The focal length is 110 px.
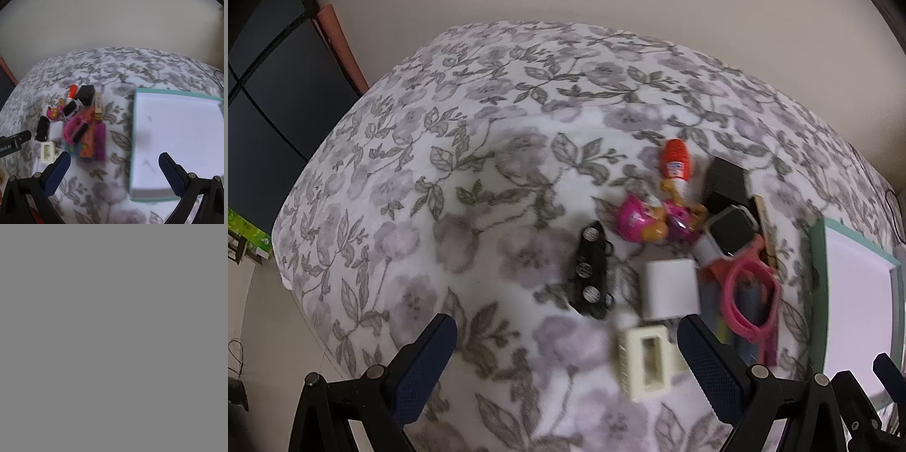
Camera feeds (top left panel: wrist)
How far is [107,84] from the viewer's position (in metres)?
0.31

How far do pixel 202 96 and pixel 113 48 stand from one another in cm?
43.0

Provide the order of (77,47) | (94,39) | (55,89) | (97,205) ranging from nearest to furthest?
1. (97,205)
2. (55,89)
3. (94,39)
4. (77,47)

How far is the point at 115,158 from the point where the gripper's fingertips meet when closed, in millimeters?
79

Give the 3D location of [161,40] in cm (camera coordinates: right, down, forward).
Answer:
(22.6, -34.2, 37.0)

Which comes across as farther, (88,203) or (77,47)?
(77,47)

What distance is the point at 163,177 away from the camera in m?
0.15

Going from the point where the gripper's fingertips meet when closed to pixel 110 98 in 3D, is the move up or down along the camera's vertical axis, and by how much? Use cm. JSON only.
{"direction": "up", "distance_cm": 8.3}

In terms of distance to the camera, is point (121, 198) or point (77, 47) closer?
point (121, 198)

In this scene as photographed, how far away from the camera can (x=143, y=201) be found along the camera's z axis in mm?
117

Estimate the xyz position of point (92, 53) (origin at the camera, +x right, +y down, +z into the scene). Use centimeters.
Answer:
(-9.5, -29.2, 46.2)

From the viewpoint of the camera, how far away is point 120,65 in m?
0.35

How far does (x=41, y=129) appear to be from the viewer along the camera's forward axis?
0.23 m

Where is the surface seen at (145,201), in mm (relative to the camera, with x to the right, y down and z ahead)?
(54, 141, 118)

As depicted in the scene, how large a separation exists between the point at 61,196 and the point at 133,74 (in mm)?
380

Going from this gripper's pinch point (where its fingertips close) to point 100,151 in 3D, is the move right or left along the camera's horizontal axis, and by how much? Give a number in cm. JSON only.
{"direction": "left", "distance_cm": 2.5}

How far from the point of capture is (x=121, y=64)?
357 mm

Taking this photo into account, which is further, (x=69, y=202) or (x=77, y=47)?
(x=77, y=47)

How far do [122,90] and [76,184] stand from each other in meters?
0.25

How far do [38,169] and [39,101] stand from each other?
0.817 feet

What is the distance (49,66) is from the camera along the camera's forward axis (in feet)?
1.66

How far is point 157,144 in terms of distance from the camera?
189 mm

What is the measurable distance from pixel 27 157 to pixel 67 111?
200 millimetres

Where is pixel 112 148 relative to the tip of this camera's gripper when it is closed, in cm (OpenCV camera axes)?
(-0.2, 2.6, 7.9)

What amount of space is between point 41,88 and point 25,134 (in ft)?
1.08

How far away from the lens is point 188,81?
0.27 m

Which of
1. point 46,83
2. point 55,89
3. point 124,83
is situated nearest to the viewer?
point 124,83
